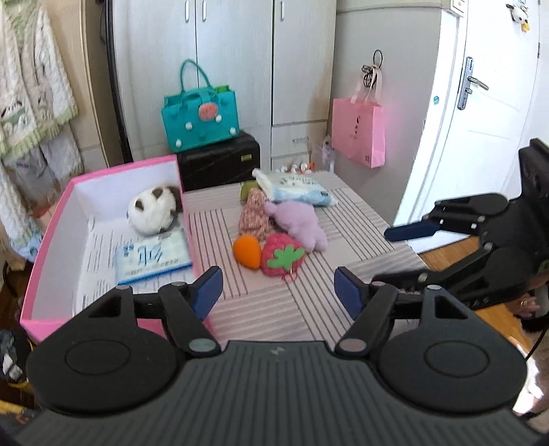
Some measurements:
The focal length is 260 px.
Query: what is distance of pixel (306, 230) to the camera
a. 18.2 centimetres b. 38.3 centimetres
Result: b
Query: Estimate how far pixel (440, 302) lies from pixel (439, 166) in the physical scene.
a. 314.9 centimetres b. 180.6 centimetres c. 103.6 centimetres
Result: c
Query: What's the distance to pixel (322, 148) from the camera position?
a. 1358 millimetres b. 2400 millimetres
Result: a
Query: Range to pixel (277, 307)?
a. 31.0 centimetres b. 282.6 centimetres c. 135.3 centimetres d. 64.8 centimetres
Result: a
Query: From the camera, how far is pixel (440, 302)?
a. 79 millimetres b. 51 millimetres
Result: a
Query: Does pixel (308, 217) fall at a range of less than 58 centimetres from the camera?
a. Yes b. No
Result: a
